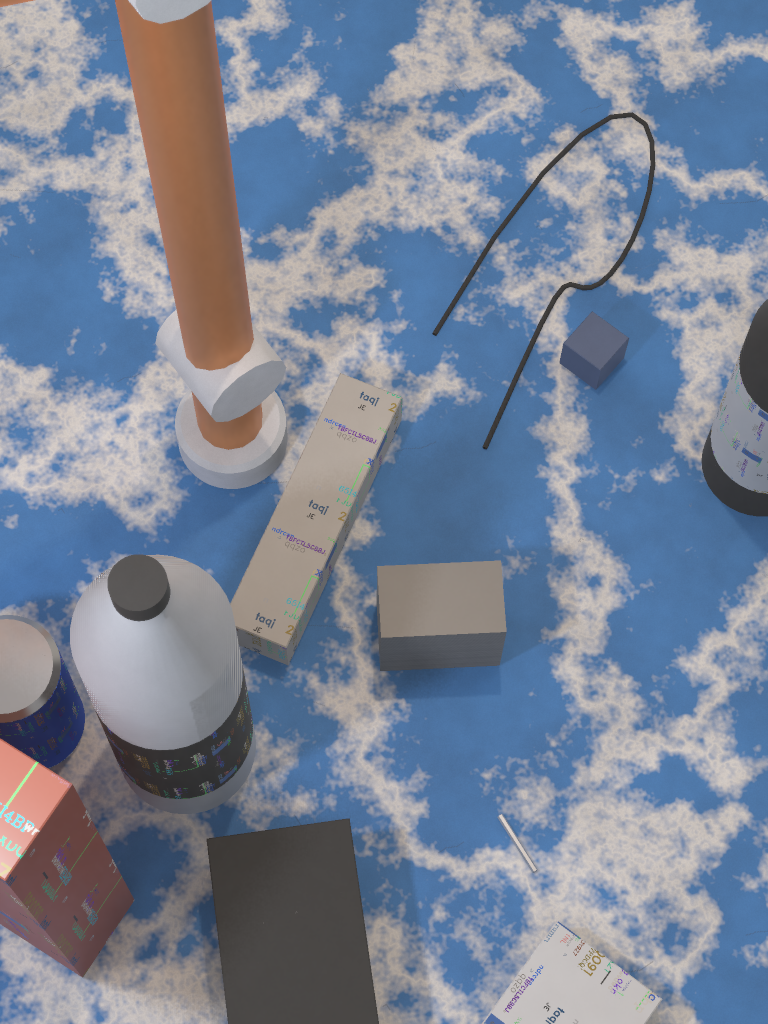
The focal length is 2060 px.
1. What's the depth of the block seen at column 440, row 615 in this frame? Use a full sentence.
The block seen at column 440, row 615 is at a depth of 4.2 ft.
